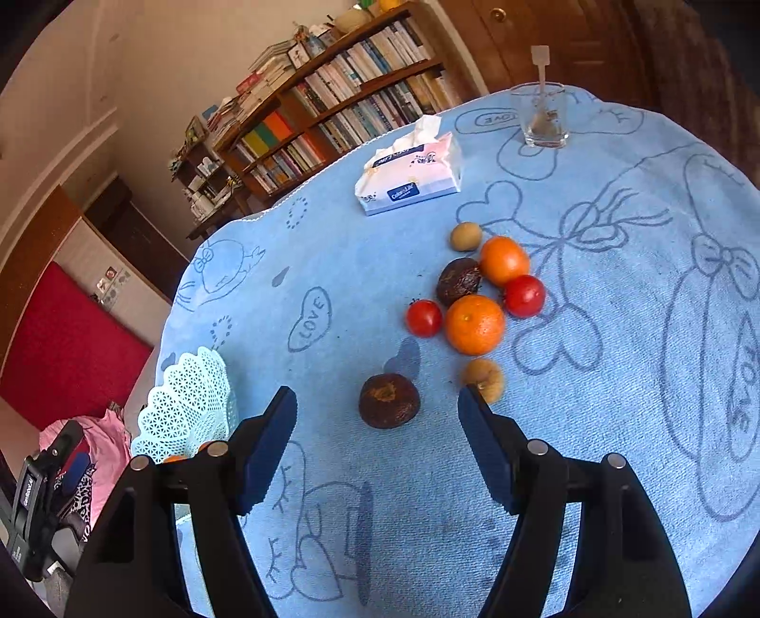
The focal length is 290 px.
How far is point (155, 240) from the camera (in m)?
4.329
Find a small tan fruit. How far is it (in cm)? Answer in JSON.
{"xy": [466, 236], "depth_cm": 23.3}
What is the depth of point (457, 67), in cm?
82.6
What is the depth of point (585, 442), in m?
0.117
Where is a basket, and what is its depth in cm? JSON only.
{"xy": [190, 404], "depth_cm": 31.1}
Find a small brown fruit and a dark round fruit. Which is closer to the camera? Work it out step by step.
Small brown fruit: pixel (485, 378), depth ≈ 15.5 cm
Dark round fruit: pixel (388, 400), depth ≈ 18.0 cm
Comparison: 15.5 < 18.0
Closer: small brown fruit
